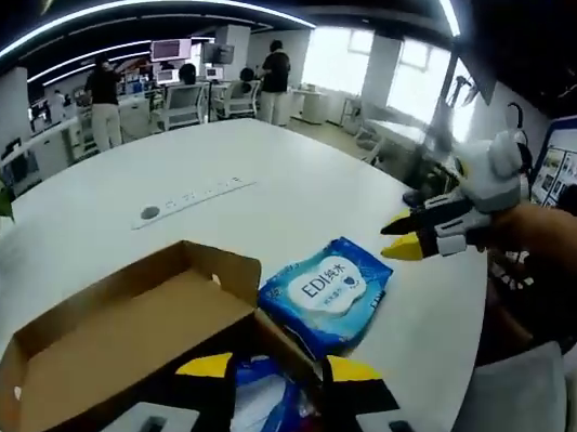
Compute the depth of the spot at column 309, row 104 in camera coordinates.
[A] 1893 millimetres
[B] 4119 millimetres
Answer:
[B]
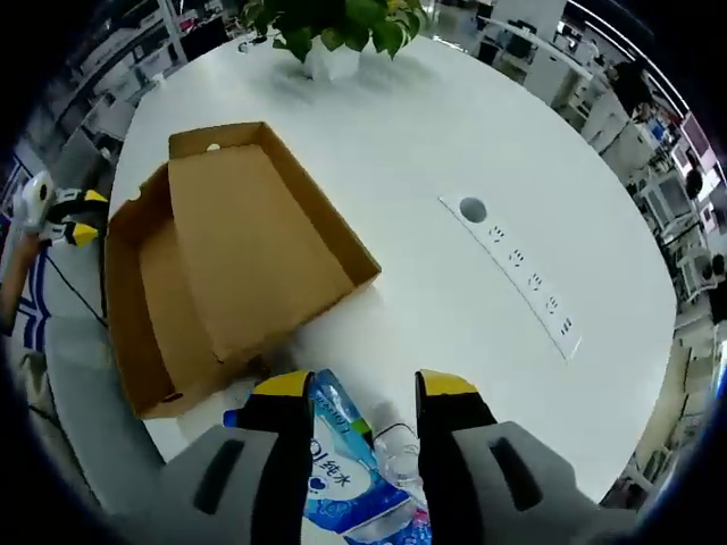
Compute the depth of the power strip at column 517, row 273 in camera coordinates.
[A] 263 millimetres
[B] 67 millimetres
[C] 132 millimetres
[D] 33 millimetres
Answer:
[A]
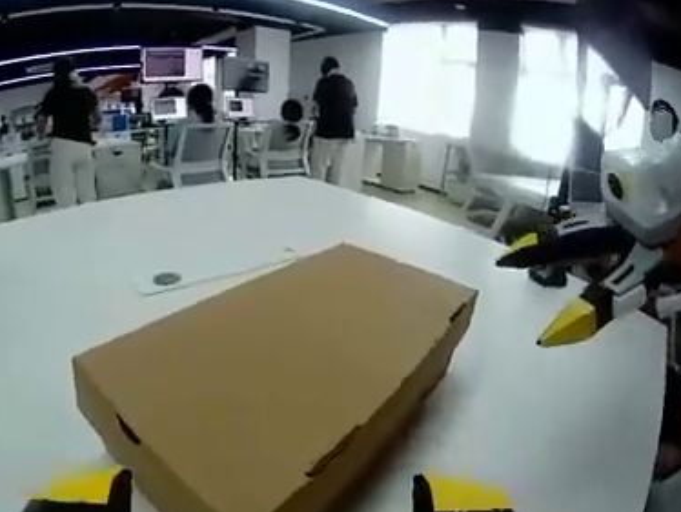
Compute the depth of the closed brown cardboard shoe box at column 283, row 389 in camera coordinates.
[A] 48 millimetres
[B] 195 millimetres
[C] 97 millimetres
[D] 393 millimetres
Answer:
[B]
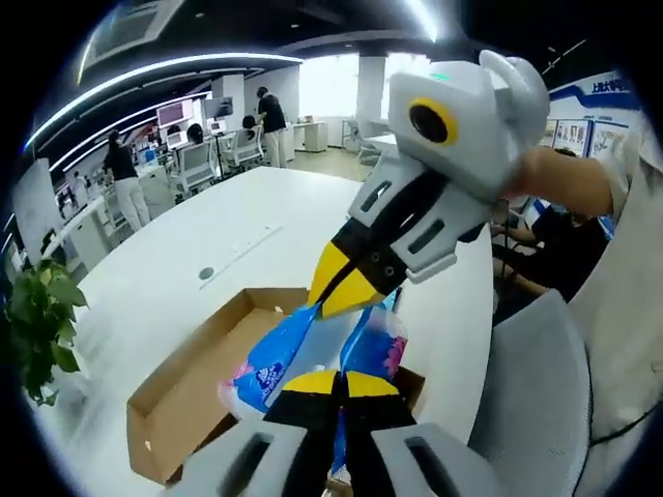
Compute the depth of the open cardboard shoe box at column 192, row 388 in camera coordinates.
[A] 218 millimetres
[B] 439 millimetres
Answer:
[A]
